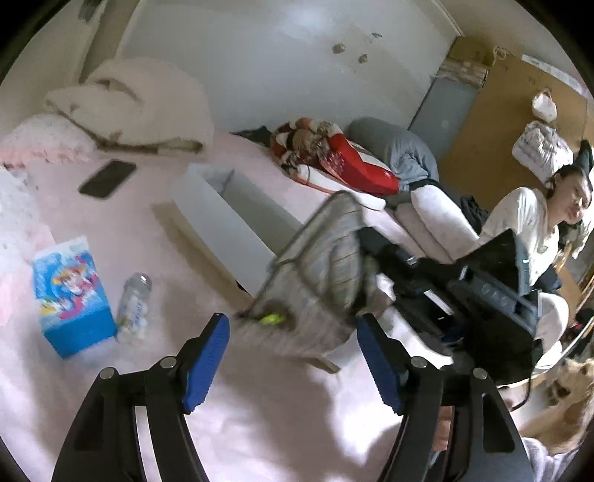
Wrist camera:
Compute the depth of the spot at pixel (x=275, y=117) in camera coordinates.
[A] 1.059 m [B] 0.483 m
A
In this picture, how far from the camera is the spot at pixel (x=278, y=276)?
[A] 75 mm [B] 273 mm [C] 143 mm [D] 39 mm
C
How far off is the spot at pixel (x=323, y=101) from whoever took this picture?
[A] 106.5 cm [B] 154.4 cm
A
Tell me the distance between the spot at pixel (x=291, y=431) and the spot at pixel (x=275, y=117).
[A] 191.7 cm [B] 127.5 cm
B
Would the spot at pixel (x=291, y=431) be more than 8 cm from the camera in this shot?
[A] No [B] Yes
B
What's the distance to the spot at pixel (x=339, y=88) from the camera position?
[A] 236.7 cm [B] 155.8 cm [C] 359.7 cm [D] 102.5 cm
D
